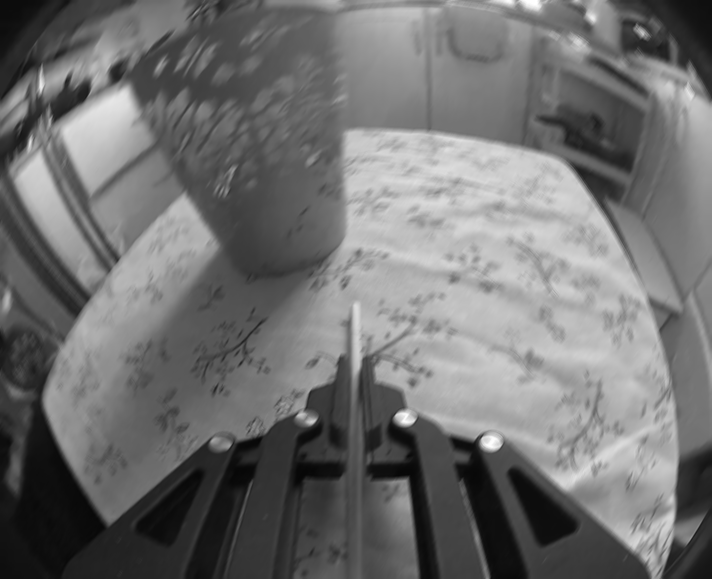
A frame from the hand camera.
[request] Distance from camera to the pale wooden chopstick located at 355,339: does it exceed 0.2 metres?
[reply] Nope
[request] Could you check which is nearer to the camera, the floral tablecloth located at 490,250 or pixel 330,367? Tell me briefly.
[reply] The nearer one is pixel 330,367.
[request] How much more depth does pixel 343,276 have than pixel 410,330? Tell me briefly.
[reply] My estimate is 0.030 metres.
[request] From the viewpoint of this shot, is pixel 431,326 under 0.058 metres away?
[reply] Nope
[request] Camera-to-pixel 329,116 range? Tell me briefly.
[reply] 0.122 metres from the camera.
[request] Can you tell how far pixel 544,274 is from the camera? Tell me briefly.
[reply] Pixel 544,274 sits about 0.154 metres away.
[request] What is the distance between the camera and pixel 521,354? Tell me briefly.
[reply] 0.123 metres.
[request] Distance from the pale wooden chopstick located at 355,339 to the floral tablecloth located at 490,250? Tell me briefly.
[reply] Roughly 0.115 metres in a straight line.
